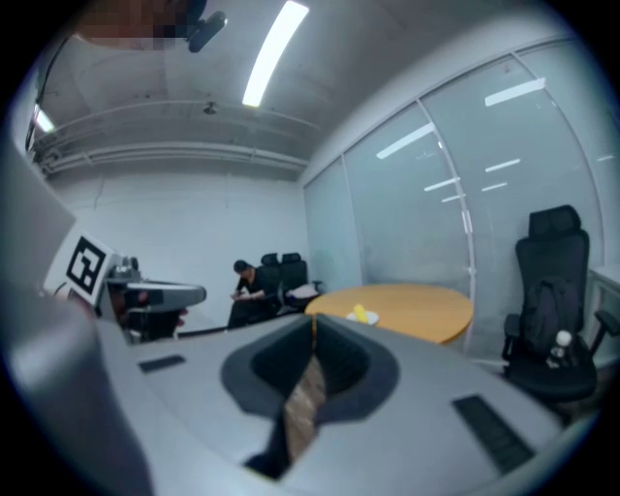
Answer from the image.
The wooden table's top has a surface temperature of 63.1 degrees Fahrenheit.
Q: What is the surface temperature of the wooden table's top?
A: The surface temperature of the wooden table's top is 63.1 degrees Fahrenheit.
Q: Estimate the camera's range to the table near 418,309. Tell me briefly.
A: Maybe 0.64 metres.
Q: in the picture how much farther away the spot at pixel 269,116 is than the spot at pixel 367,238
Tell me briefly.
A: The spot at pixel 269,116 is 0.43 metres farther back.
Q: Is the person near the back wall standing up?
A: No, the person near the back wall is sitting down.
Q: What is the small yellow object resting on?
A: The small yellow object is on a white plate on the round wooden table.
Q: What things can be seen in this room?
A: In view are a wooden table, a plate with a yellow object, black office chairs, a backpack, a seated person, glass panels, ceiling lights, a black-and-white square marker and parts of a gripper.
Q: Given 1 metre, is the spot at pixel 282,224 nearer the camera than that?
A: no
